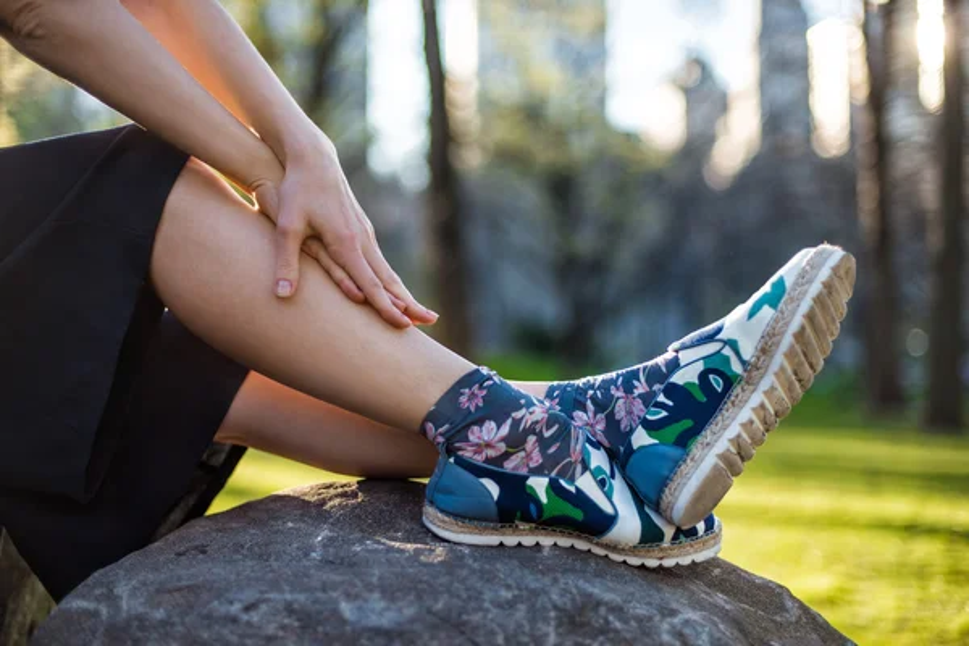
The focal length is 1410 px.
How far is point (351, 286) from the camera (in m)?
1.147
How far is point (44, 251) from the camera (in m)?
1.121
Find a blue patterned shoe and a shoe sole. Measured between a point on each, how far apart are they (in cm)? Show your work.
Blue patterned shoe: at (559, 511), depth ≈ 114.4 cm
Shoe sole: at (572, 540), depth ≈ 116.9 cm
Gap in the image plane ≈ 3.0 cm
Depth gap = 116.9 − 114.4 = 2.5 cm
Distance = √(gap in the image plane² + depth gap²) = √(3.0² + 2.5²) = 3.9 cm
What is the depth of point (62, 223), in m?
1.121
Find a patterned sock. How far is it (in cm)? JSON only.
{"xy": [504, 427], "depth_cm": 114.5}
